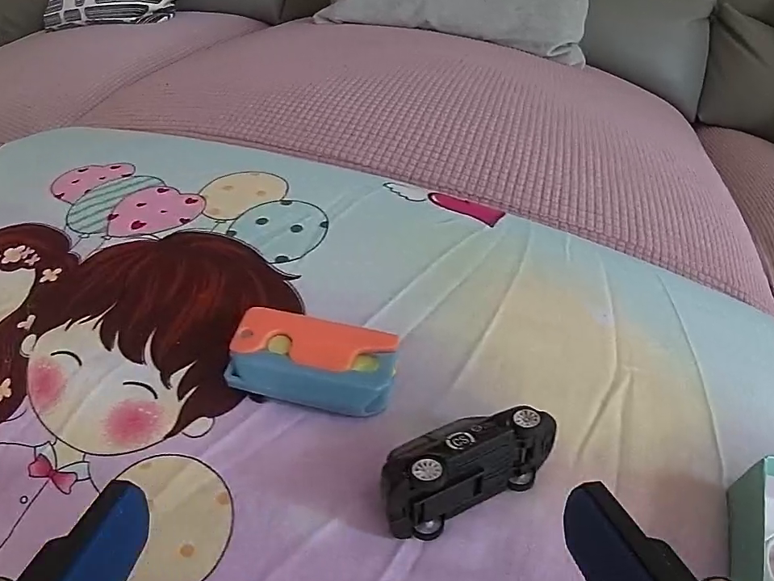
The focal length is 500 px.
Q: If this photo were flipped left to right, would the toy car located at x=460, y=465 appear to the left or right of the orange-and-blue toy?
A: Left.
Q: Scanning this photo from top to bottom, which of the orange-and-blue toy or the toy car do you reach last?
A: The toy car.
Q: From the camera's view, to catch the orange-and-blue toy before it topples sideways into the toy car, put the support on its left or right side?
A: Right.
